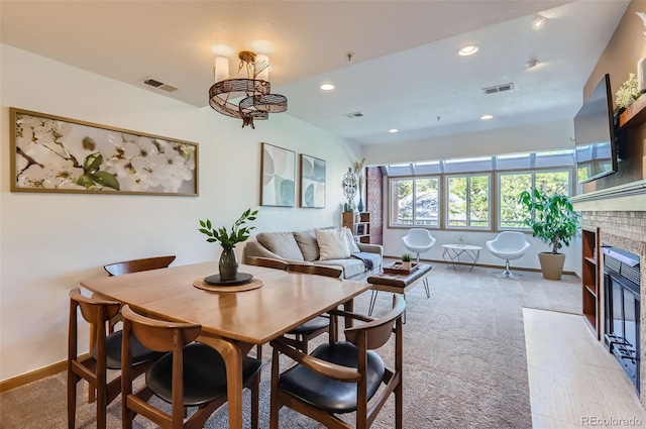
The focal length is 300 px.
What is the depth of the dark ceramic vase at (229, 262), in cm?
191.8
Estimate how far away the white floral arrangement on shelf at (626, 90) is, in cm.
210.4
